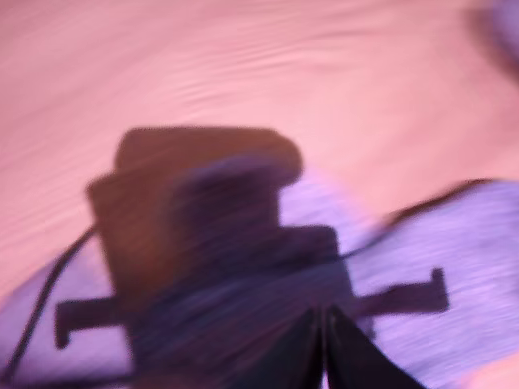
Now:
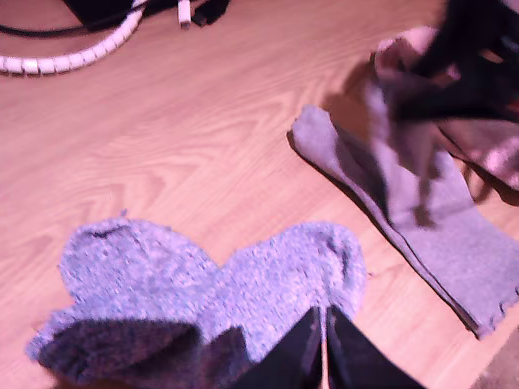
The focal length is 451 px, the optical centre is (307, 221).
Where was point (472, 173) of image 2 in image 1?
out of view
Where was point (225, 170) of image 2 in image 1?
[382, 77]
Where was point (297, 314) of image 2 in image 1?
[472, 315]
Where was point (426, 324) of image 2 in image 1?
out of view
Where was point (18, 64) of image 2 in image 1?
out of view
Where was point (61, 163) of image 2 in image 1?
[161, 54]
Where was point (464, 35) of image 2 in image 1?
out of view
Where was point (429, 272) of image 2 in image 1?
out of view
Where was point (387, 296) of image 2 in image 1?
out of view
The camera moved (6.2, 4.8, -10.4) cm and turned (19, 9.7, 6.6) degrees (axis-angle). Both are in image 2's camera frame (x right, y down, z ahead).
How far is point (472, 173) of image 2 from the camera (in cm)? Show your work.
Same point in image 1: out of view, so can't triangulate
Depth by eye ≈ 43.5 cm
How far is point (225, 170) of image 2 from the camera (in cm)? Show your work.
Same point in image 1: (382, 77)
Lens distortion: small
Corrected for the turn = (382, 77) rotated by (-19, -9.7, -6.6) degrees = (295, 229)
Disparity in x = 295 − 225 = 70 px
Pixels from centre = 295 − 307 = -12 px
Depth = (focal length × move right − pixels from centre × move ahead) ÷ disparity = (451 × 6.2 − (-12) × (-10.4)) ÷ 70 = (2796.2 − 124.8) ÷ 70 = 2671.4 ÷ 70 = 38.2 cm
